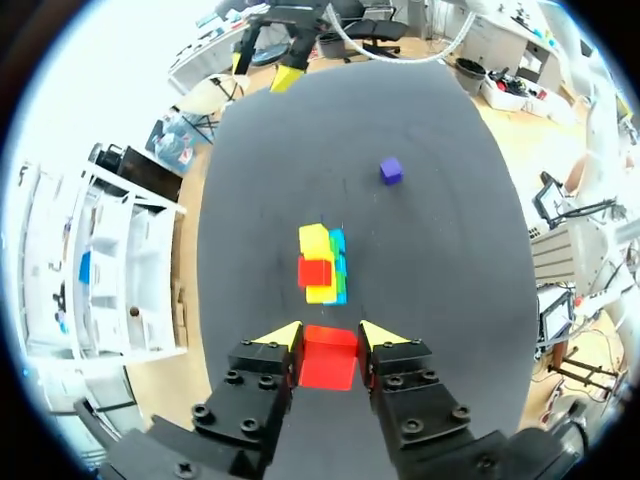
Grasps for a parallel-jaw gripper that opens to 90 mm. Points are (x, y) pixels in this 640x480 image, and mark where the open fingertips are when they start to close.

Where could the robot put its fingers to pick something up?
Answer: [[376, 179], [404, 170]]

